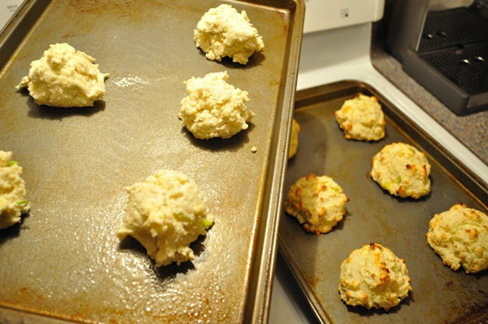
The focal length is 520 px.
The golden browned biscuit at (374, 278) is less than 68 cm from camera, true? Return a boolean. True
